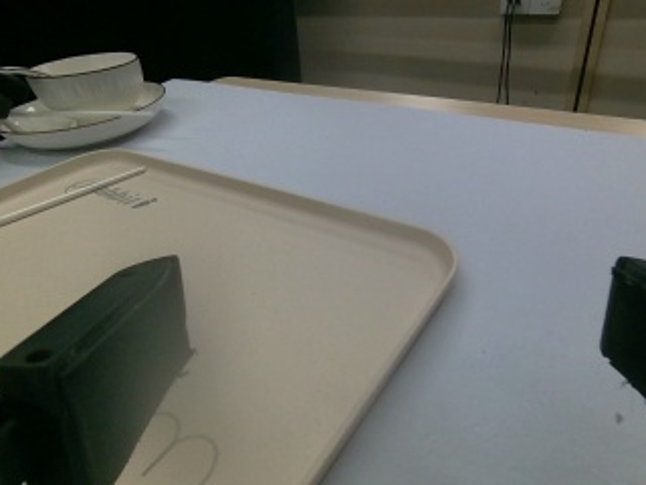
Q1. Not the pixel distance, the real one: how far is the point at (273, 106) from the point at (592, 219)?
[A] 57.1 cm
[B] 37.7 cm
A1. B

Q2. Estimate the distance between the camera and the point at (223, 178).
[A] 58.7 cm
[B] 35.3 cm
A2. B

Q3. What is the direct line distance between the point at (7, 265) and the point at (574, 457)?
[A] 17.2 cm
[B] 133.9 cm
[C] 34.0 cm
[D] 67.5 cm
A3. C

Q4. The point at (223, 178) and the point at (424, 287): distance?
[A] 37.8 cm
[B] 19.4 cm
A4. B

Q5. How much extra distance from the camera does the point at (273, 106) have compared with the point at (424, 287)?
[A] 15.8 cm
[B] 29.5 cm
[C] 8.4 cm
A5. B

